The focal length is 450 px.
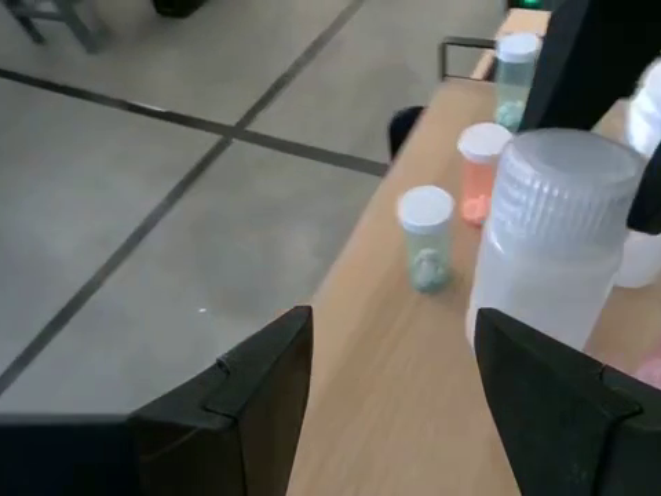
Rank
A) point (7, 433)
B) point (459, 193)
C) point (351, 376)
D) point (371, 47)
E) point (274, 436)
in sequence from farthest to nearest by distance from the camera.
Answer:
point (371, 47) > point (459, 193) > point (351, 376) > point (274, 436) > point (7, 433)

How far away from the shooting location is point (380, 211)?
29.7 cm

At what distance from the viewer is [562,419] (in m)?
0.067

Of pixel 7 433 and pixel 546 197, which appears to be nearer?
pixel 7 433

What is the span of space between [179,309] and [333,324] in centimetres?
139.4

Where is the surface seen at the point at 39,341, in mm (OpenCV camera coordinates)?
(-997, 320, 1591)

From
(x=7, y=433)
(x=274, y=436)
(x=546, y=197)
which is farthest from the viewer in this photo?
(x=546, y=197)

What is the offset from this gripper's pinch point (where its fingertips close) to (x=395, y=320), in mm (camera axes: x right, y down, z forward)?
(18, 20, 137)

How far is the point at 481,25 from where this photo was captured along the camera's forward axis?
87.69 inches

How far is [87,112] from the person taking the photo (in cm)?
246.1

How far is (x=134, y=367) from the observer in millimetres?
1441

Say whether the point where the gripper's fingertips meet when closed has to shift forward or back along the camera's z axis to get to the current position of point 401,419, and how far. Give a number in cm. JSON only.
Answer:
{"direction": "forward", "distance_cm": 10.5}

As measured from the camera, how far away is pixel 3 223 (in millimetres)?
2019

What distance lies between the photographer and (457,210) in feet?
0.918

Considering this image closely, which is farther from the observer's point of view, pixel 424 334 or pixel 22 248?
pixel 22 248

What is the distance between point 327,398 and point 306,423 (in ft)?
0.051

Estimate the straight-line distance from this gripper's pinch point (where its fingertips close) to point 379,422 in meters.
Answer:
0.124

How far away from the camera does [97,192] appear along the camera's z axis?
202.2cm

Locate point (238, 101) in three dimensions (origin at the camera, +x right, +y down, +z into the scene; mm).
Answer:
(-447, -722, 2238)

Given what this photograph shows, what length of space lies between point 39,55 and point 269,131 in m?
2.010

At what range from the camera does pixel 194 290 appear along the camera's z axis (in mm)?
1577

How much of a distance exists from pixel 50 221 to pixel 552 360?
2.259 m

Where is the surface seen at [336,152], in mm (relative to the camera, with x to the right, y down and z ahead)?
(29, -398, 1864)

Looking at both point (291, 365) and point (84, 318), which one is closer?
point (291, 365)

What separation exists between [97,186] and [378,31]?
1604mm

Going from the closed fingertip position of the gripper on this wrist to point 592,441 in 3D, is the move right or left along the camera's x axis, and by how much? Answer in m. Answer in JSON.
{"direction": "right", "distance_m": 0.019}

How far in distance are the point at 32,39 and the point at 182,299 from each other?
2.735m
